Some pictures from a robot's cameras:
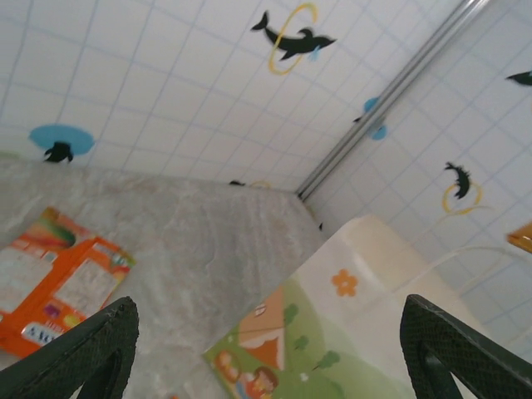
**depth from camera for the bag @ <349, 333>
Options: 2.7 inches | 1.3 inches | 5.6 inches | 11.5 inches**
11.5 inches

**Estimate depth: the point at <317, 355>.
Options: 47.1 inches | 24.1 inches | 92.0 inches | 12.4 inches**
12.4 inches

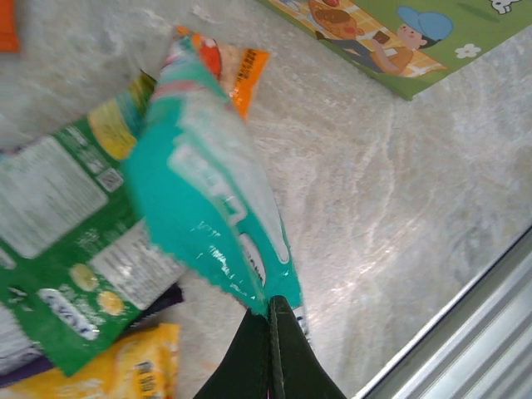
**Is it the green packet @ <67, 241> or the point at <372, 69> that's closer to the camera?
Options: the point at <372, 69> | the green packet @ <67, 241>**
the green packet @ <67, 241>

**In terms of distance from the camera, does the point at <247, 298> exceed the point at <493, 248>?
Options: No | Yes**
No

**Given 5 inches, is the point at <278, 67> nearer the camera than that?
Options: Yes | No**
No

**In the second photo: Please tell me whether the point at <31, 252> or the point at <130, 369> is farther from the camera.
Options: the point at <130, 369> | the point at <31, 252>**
the point at <130, 369>

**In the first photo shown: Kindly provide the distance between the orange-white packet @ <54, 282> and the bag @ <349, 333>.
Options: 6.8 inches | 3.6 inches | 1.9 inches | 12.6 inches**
12.6 inches

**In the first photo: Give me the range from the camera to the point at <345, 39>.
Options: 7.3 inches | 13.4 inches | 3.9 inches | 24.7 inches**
24.7 inches

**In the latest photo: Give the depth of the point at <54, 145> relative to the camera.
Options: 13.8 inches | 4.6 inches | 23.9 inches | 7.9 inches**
7.9 inches

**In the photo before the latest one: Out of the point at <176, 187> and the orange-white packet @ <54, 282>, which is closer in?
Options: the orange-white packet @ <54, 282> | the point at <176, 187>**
the orange-white packet @ <54, 282>

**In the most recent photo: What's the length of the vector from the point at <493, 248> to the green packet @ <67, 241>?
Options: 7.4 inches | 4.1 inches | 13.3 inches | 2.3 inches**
13.3 inches

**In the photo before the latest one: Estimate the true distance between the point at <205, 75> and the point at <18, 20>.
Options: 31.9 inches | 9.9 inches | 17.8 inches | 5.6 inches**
9.9 inches

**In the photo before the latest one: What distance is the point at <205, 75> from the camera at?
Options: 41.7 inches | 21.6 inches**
21.6 inches

